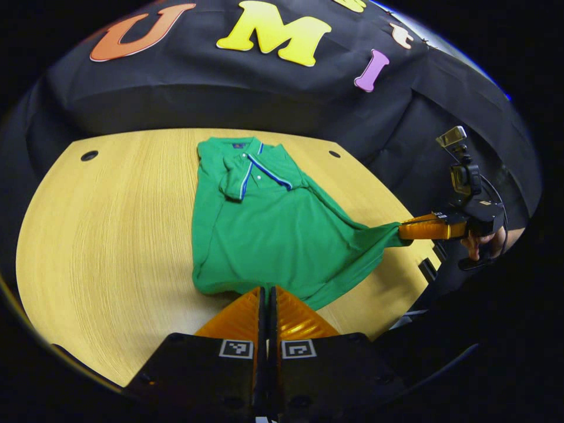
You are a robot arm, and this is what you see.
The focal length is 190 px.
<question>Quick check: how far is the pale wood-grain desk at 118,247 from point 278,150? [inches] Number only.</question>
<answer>18.3</answer>
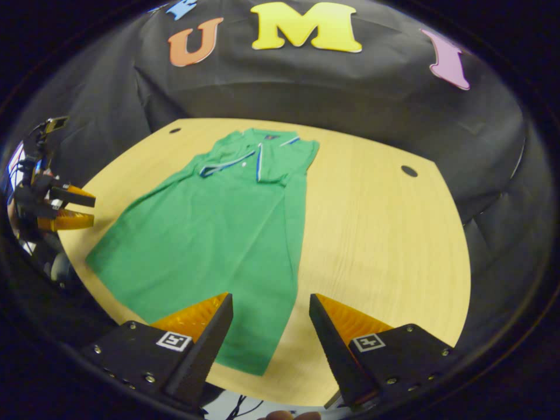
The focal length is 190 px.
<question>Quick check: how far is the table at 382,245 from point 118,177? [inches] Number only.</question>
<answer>28.5</answer>
